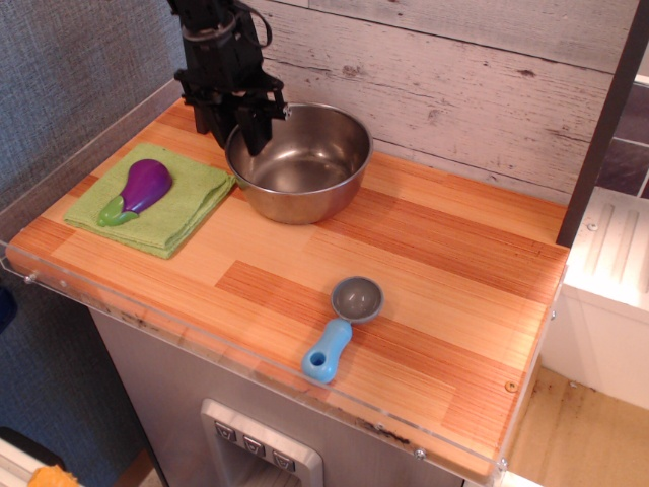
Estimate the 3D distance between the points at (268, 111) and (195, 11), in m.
0.088
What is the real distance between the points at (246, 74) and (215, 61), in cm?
3.0
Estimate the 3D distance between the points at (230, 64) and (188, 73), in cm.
5.2
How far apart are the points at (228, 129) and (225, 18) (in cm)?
10.1
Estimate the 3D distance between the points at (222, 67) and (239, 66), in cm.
1.8
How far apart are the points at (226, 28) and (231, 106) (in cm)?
6.9
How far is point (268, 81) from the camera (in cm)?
46.2
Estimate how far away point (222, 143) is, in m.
0.518
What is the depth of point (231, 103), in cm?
48.8
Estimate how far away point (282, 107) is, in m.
0.468
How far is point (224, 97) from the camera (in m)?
0.492
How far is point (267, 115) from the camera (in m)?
0.477
